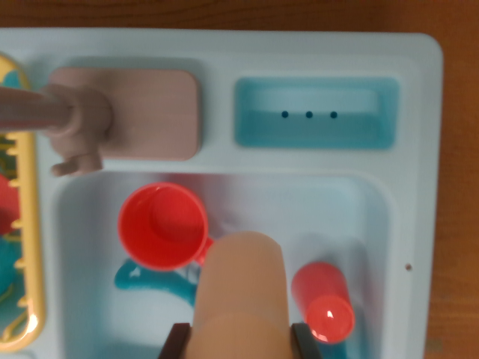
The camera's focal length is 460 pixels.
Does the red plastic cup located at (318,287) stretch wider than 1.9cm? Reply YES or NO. YES
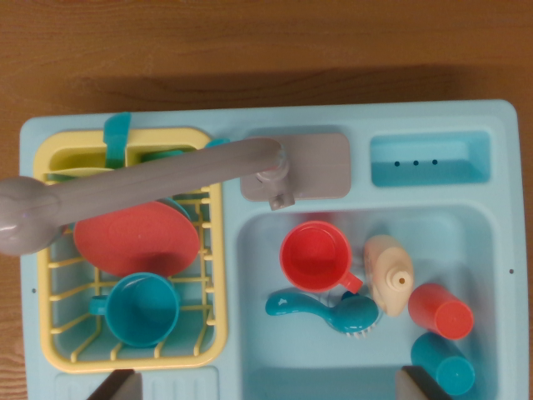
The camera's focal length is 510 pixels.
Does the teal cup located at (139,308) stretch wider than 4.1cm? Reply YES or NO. YES
